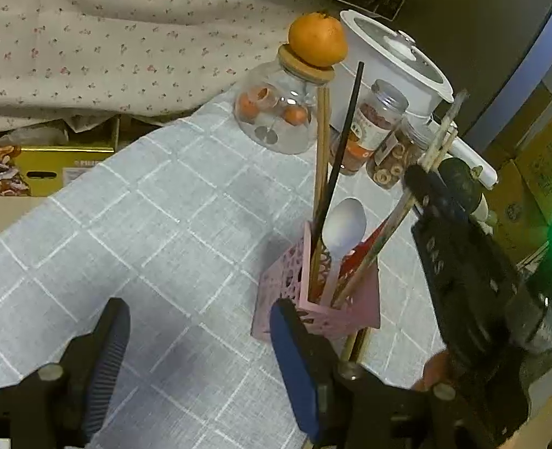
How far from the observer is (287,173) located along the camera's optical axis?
455mm

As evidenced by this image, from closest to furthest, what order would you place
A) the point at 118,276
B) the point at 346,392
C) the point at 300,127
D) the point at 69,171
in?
the point at 346,392 → the point at 118,276 → the point at 300,127 → the point at 69,171

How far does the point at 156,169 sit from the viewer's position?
36.2cm

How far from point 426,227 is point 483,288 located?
0.142 feet

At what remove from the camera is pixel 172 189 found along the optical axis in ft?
1.172

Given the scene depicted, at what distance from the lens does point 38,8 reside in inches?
13.00

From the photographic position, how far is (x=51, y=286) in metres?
0.241

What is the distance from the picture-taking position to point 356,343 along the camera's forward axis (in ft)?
1.156

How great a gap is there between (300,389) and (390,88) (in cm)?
44.1

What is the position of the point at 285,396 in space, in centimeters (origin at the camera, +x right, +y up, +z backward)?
(1.6, -15.9, -28.8)

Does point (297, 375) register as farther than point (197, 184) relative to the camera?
No

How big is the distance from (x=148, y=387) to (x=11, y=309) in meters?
0.136

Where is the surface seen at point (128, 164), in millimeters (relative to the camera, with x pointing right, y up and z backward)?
(-164, 68, -349)

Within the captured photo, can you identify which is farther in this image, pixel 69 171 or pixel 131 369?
pixel 69 171

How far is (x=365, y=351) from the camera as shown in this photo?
35.5 cm

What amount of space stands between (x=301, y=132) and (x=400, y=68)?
180 mm

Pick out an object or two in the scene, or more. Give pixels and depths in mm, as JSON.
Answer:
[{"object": "white spoon", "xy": [345, 222], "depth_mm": 264}, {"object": "pink cut-out utensil holder", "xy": [361, 310], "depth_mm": 276}, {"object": "grey checked tablecloth", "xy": [125, 272], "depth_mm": 283}, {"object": "white cooker", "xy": [394, 58], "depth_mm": 435}, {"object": "black chopstick", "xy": [342, 140], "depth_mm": 236}]

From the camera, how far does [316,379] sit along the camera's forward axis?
3.37 inches
